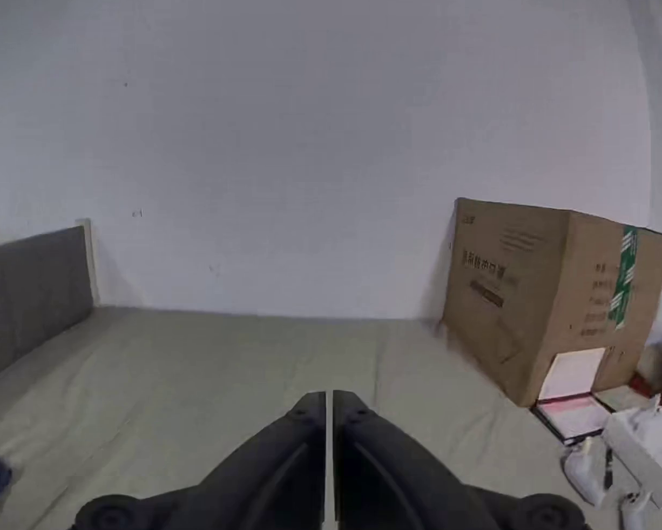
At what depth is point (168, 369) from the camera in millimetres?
727

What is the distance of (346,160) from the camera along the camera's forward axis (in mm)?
1055

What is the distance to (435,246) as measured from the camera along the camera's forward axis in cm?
114.6

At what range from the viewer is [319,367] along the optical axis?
2.679ft

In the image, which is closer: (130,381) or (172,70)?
(130,381)

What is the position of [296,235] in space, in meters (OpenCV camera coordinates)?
(-0.127, -0.108, 1.109)

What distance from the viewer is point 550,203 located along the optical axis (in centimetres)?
111.8

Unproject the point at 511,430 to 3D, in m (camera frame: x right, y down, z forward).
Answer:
(0.406, 0.370, 0.548)

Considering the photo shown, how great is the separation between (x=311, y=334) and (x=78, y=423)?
753 mm

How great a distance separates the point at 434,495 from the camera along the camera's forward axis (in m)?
0.05

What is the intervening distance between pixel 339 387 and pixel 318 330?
1.138 feet

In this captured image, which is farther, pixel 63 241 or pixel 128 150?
pixel 128 150

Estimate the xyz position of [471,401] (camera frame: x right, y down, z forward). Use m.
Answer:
(0.352, 0.339, 0.666)

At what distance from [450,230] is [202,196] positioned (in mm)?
952

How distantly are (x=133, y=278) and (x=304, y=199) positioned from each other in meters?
0.78

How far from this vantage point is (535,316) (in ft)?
2.08

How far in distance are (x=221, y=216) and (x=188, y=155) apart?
0.870 feet

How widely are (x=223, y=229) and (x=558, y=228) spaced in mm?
1050

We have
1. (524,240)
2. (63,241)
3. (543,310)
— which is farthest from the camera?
(63,241)

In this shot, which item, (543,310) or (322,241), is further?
(322,241)

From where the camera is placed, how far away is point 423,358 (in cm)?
88.6

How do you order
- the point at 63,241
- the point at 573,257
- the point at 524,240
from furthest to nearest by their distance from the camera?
the point at 63,241, the point at 524,240, the point at 573,257

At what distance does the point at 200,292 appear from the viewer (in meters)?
1.14
